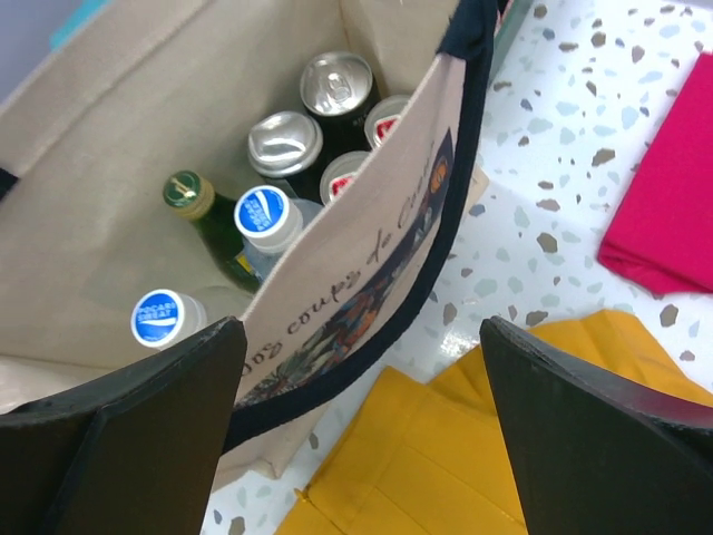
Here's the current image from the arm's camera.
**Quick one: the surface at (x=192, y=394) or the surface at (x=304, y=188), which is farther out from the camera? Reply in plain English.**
That's the surface at (x=304, y=188).

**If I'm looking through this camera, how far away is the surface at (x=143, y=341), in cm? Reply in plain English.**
About 21.1 cm.

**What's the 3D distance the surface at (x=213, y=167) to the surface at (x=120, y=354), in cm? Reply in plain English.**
Straight line: 16.1 cm.

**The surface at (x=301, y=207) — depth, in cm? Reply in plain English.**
Looks like 25.3 cm.

